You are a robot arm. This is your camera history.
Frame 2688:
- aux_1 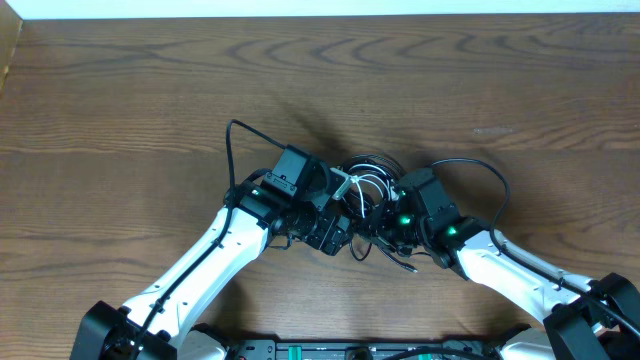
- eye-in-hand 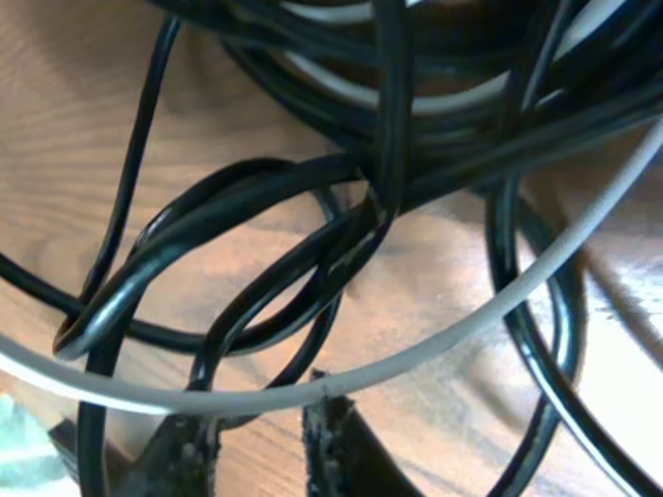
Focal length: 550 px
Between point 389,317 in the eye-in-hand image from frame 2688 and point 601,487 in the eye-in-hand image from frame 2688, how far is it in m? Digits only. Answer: 0.055
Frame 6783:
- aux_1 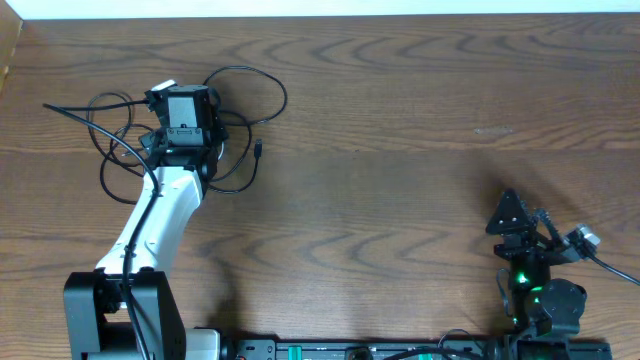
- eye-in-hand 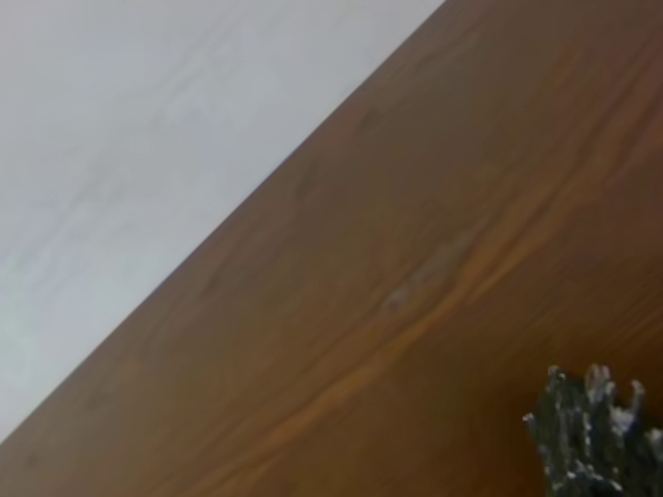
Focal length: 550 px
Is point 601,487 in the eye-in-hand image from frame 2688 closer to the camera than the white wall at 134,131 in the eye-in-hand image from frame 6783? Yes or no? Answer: Yes.
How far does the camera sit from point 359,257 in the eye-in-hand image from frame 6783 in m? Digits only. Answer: 0.400
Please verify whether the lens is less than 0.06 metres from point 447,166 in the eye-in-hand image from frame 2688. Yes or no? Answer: No.
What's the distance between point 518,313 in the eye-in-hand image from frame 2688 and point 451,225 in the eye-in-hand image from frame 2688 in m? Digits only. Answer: 0.024
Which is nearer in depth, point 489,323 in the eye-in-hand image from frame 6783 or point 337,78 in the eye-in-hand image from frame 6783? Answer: point 489,323 in the eye-in-hand image from frame 6783
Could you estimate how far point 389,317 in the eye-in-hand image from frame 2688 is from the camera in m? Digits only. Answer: 0.142
